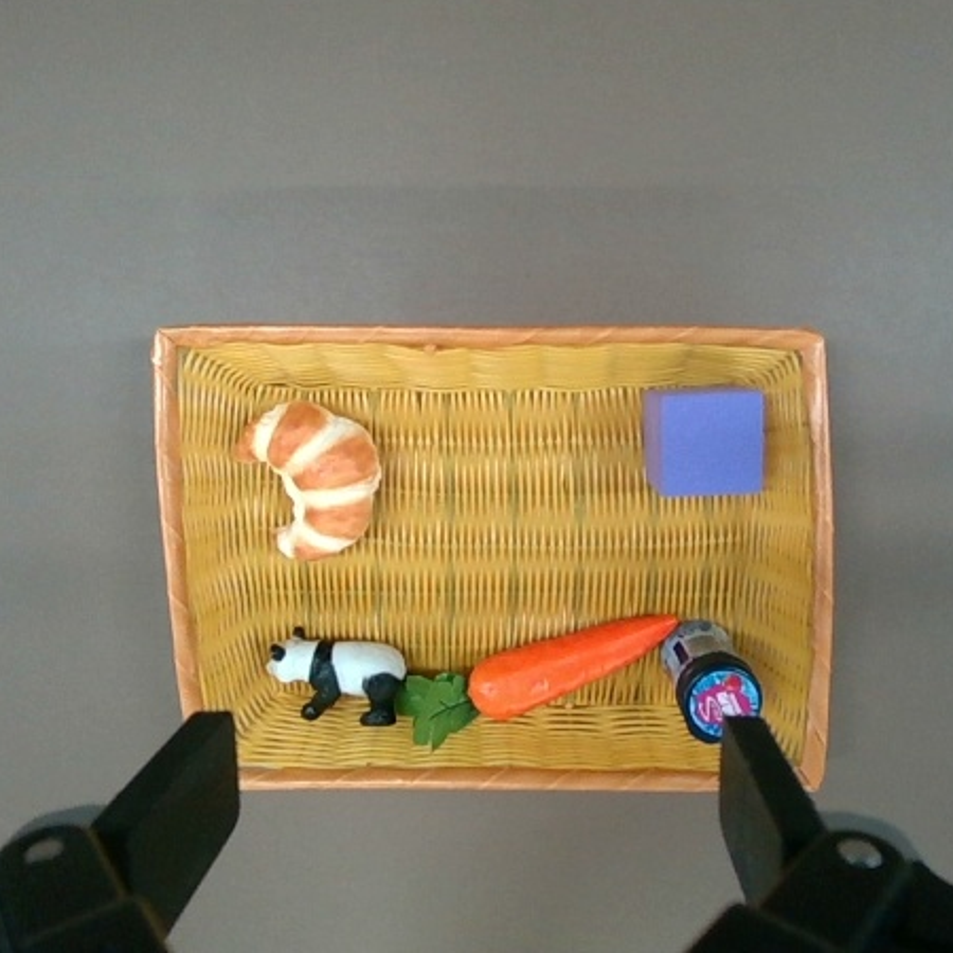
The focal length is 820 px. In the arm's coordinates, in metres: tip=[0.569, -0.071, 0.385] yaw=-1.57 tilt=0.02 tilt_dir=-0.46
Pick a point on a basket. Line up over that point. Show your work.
Basket: at (519, 528)
Going straight down, the gripper lands at: (509, 508)
Gap right in the image ≈ 0.007 m
Gap up in the image ≈ -0.013 m
Image right, in the arm's axes = (cos(yaw), sin(yaw)) = (cos(-1.57), sin(-1.57)) = (0.001, -1.000)
Image up, in the arm's axes = (-sin(yaw), cos(yaw)) = (1.000, 0.001)
Move = gap right × image right + gap up × image up = 0.007 × (0.001, -1.000) + (-0.013) × (1.000, 0.001) = (-0.013, -0.007) m
New position = tip + move = (0.569, -0.071) + (-0.013, -0.007) = (0.556, -0.078) m
Distance to move = √((-0.013)² + (-0.007)²) = 0.015 m
Lined up to begin with (within 0.02 m)? 0.015 < 0.02, so yes
